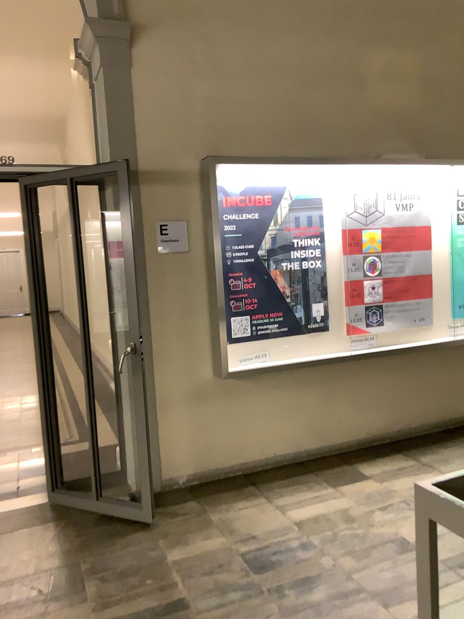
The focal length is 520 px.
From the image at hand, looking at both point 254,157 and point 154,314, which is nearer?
point 154,314

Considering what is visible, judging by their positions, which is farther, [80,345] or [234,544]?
[80,345]

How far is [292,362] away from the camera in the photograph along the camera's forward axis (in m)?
3.77

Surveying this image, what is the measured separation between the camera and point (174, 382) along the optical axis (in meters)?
3.51

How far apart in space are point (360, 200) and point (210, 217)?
3.98 ft

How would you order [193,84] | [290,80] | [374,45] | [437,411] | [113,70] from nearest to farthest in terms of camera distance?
[113,70]
[193,84]
[290,80]
[374,45]
[437,411]

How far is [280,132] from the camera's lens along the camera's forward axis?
3.69 m

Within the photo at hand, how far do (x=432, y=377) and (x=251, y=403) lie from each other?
1655 millimetres

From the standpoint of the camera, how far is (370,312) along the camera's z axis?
13.1 ft

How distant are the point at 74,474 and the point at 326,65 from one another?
3.36m

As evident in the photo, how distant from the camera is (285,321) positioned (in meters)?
3.74

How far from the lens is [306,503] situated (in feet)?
10.5

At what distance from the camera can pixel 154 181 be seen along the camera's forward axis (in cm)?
338

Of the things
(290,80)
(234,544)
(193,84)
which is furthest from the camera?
(290,80)

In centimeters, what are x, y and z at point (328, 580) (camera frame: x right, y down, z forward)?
(46, 131, 242)

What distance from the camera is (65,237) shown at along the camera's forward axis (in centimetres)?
346

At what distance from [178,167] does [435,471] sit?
106 inches

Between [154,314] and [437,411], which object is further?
[437,411]

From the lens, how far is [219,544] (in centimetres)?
278

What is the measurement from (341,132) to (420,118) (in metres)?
0.76

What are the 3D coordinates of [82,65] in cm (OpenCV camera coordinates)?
(-102, -163, 354)

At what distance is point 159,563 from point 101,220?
1.96 metres

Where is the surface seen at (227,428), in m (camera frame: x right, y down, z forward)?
(-0.03, 0.89, 3.67)
